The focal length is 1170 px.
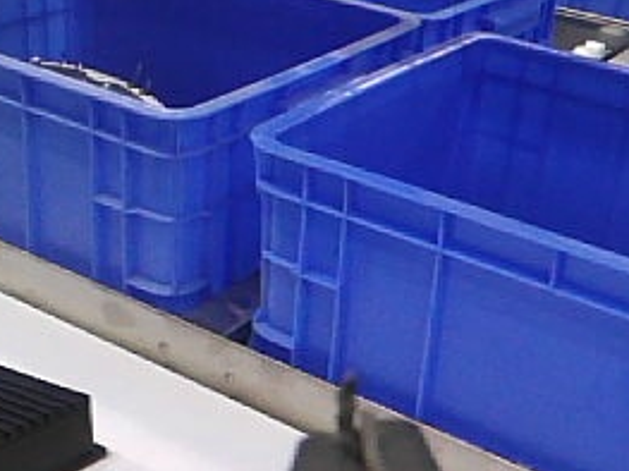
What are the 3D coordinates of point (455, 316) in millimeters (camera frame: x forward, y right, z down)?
(680, 82, 47)

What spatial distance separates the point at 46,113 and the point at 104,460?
0.251 metres

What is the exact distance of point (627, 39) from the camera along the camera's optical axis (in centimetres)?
156.8

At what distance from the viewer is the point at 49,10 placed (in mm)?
1179

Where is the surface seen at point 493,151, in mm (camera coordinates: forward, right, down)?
(963, 148, -69)

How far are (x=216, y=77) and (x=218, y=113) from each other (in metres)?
0.348

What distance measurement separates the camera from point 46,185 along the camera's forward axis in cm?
84.5

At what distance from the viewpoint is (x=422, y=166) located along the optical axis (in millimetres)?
919

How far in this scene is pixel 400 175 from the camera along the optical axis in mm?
892

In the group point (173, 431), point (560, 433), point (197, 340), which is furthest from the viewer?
point (197, 340)

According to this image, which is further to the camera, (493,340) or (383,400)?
(383,400)

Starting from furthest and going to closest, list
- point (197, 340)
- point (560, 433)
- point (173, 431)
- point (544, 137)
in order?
point (544, 137), point (197, 340), point (173, 431), point (560, 433)

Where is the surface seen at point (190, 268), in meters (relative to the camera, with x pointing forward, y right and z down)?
(0.816, -0.086, 0.023)

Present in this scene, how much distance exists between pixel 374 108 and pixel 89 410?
0.974ft

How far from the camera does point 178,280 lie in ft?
2.655

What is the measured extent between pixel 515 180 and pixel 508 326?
1.045 feet

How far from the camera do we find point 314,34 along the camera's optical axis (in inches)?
40.74

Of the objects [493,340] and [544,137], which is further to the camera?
[544,137]

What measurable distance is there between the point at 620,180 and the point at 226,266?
0.318m

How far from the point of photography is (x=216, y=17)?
1.094 metres

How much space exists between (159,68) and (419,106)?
0.357 meters

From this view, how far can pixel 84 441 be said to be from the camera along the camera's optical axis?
2.249 feet

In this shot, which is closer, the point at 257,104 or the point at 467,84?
the point at 257,104
